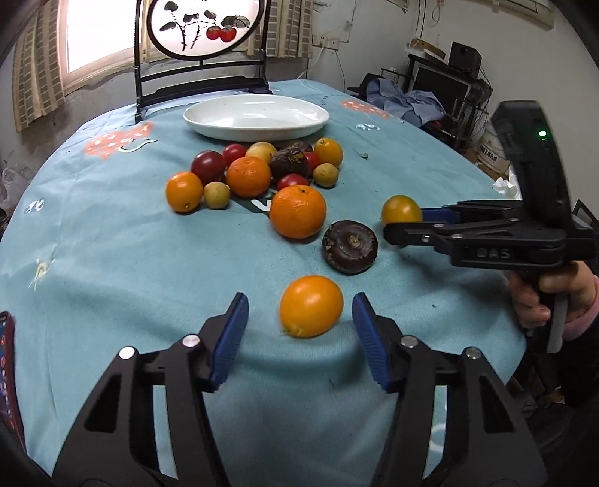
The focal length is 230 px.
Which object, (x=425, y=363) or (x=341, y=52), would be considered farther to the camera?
(x=341, y=52)

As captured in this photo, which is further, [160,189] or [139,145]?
[139,145]

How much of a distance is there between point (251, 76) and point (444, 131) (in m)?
1.029

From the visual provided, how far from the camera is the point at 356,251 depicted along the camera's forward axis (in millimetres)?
164

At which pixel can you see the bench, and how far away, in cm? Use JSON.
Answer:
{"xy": [112, 262], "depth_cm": 14.5}

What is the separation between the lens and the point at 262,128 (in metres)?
0.266

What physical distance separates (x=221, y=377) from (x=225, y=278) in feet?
0.309

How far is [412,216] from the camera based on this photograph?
17.3 cm

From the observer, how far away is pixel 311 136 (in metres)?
0.351

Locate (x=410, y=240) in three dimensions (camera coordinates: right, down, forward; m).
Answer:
(0.084, 0.002, 0.159)

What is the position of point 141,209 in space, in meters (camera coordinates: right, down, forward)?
(-0.160, -0.028, 0.192)

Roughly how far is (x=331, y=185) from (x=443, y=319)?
6.98 inches

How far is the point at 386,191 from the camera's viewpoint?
25.4 cm

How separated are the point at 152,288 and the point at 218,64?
1.918 ft

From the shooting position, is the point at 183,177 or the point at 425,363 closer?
the point at 425,363

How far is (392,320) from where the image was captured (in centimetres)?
9.0

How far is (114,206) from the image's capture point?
0.190m

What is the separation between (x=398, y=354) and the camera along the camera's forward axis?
0.230 feet
